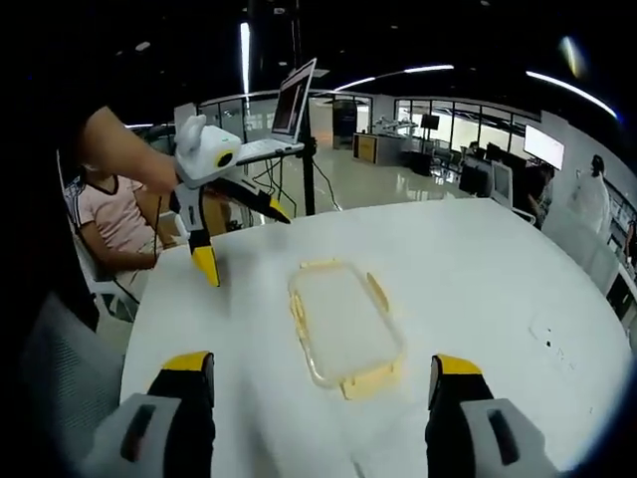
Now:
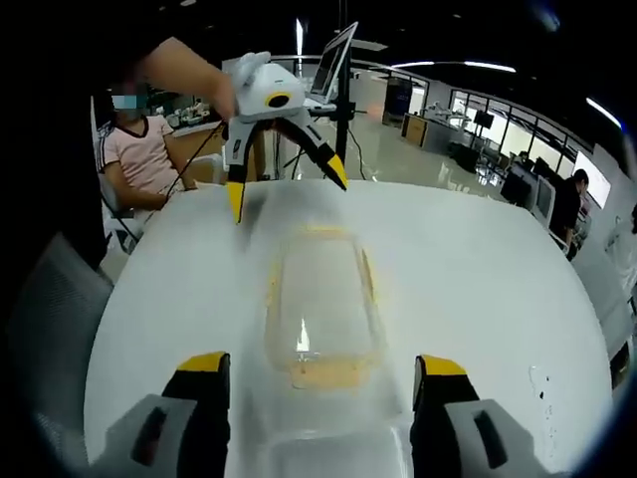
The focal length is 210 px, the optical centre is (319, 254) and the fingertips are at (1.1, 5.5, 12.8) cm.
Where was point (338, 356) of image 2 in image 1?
[374, 363]
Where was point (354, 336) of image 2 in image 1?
[381, 345]
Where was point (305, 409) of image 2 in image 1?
[359, 415]
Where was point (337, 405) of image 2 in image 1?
[388, 403]
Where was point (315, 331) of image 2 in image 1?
[348, 348]
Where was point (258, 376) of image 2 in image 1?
[313, 399]
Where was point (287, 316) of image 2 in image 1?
[321, 342]
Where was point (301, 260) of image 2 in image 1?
[313, 292]
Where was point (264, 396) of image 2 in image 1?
[324, 415]
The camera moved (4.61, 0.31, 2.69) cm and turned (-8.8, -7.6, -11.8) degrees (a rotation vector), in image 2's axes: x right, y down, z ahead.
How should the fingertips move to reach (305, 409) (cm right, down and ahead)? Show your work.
Same point in image 1: (359, 415)
Lens distortion: too large to triangulate
Depth ≈ 13.8 cm
Right of the camera ≈ -1.2 cm
Down from the camera ≈ 12.8 cm
From the fingertips = (right, down, depth) - fingertips = (-1.2, 12.8, 13.8) - (1.1, 5.5, 12.8) = (-2.3, 7.3, 1.0) cm
Between the fingers? no
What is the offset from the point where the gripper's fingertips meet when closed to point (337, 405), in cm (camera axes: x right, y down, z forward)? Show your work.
Same point in image 1: (388, 403)
Lens distortion: too large to triangulate
Depth ≈ 14.3 cm
Right of the camera ≈ 1.5 cm
Down from the camera ≈ 12.8 cm
From the fingertips = (right, down, depth) - fingertips = (1.5, 12.8, 14.3) - (1.1, 5.5, 12.8) = (0.4, 7.3, 1.5) cm
Between the fingers? no
